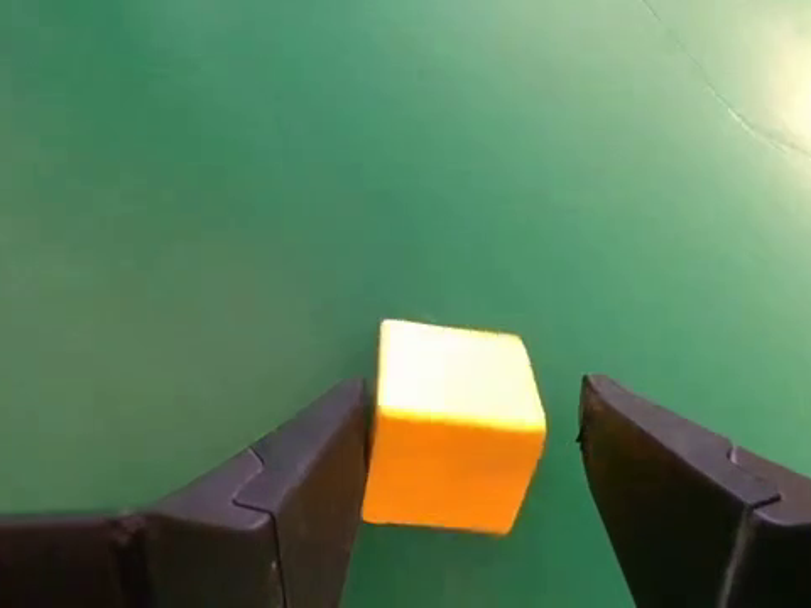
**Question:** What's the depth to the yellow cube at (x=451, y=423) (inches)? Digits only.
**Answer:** 3.5

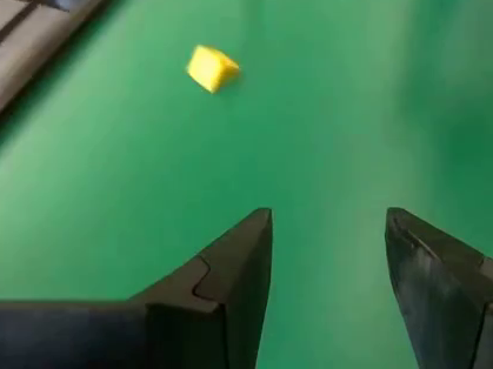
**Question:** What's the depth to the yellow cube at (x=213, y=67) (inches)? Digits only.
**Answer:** 14.1

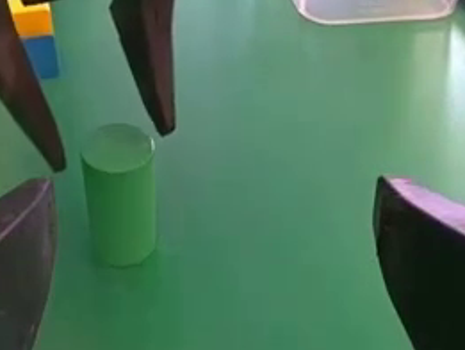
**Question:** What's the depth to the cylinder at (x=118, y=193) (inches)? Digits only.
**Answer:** 9.2

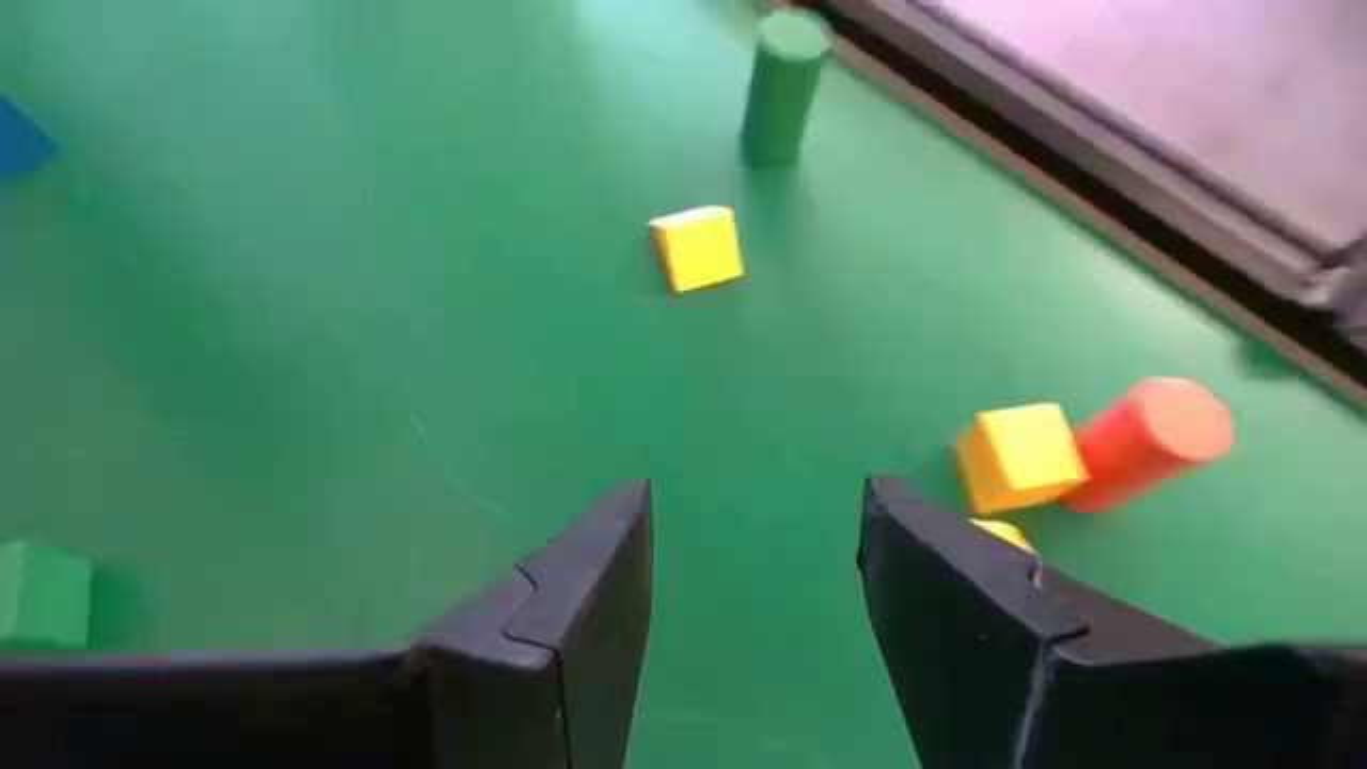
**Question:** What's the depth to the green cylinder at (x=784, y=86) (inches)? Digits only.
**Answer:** 11.5

